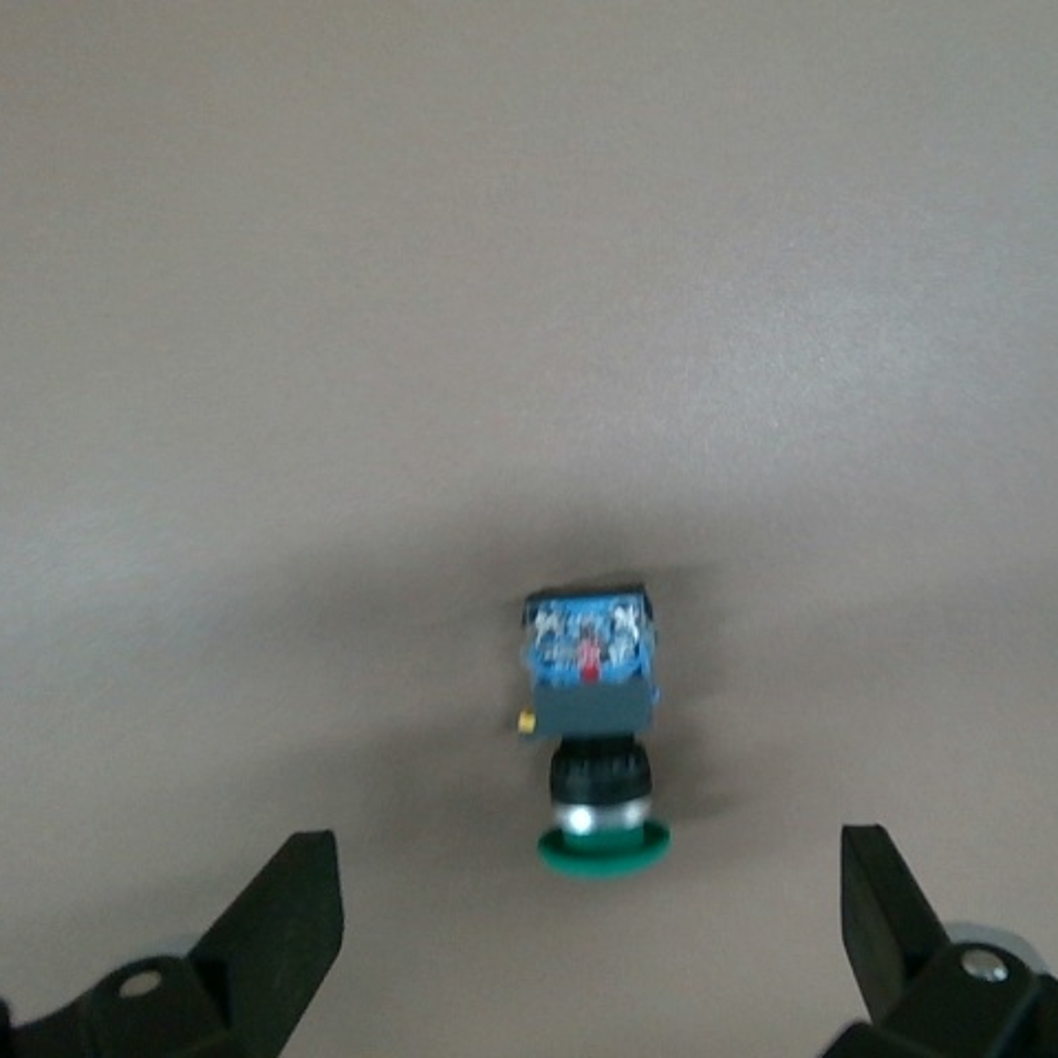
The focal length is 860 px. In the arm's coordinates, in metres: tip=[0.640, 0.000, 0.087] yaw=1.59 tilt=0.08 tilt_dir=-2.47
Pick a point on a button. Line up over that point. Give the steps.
Button: pixel (591, 730)
Spot straight below the gripper: (617, 737)
Error right in the picture ≈ -0.007 m
Error up in the picture ≈ 0.001 m
Picture right, in the arm's axes = (cos(yaw), sin(yaw)) = (cos(1.59), sin(1.59)) = (-0.019, 1.000)
Picture up, in the arm's axes = (-sin(yaw), cos(yaw)) = (-1.000, -0.019)
Move = error right * picture right + error up * picture up = -0.007 * (-0.019, 1.000) + 0.001 * (-1.000, -0.019) = (-0.001, -0.007) m
Target = tip + move = (0.640, 0.000) + (-0.001, -0.007) = (0.639, -0.007) m
Length of the move = sqrt((-0.001)^2 + (-0.007)^2) = 0.007 m
Lined up before moving (within 0.02 m)? 0.007 < 0.02, so yes
